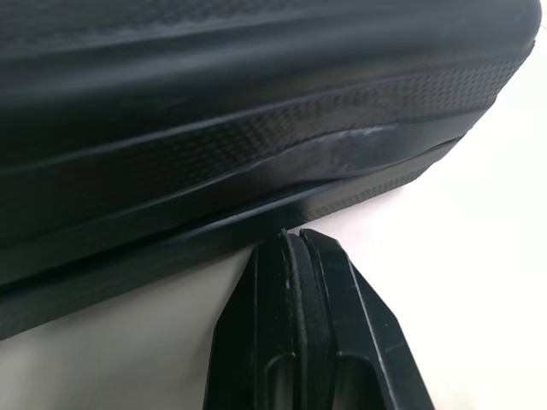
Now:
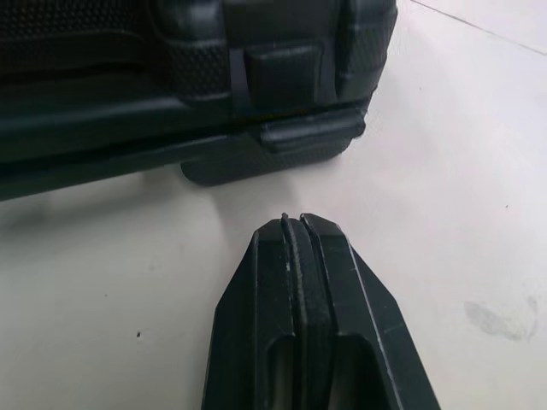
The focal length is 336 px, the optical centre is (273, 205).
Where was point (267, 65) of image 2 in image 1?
moved
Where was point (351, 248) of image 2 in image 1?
on the gripper
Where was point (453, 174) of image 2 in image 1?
out of view
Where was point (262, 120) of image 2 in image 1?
moved
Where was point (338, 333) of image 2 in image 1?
on the gripper
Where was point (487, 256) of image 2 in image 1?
out of view
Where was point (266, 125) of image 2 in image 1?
moved
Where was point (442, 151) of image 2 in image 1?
out of view
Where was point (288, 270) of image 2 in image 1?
on the gripper
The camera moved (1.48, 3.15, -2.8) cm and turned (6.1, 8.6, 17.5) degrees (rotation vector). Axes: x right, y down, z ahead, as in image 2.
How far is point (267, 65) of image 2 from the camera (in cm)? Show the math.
Same point in image 1: it moved, so can't triangulate
Estimated depth ≈ 7.3 cm
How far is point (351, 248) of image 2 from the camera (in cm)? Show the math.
Same point in image 1: it moves with the camera, so can't triangulate
Estimated depth ≈ 7.2 cm
